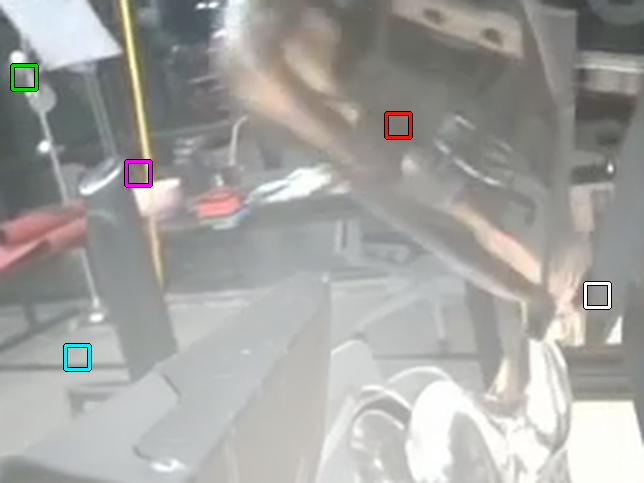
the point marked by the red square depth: 0.11 m.
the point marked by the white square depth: 0.18 m.
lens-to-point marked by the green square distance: 3.88 m.
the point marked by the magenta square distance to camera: 2.61 m.
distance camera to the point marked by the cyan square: 3.84 m.
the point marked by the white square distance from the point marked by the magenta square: 2.52 m.
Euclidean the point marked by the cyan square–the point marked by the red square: 3.92 m.
